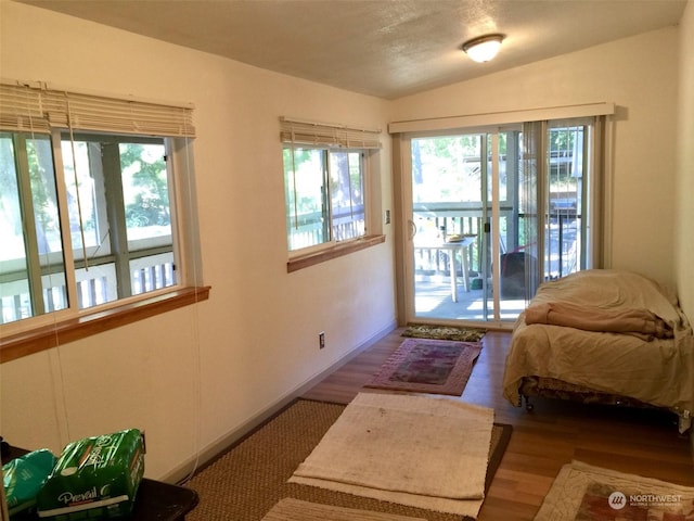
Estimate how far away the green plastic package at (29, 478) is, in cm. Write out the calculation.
Opposite edges: (45, 448), (11, 516)
Real size ≈ 16.8 cm
Size in the image = √((45 − 11)² + (516 − 448)²) = 76 px
Focal length ≈ 570 px
Depth = focal length × real size / size in the image = 570 × 16.8 / 76 = 126.0 cm
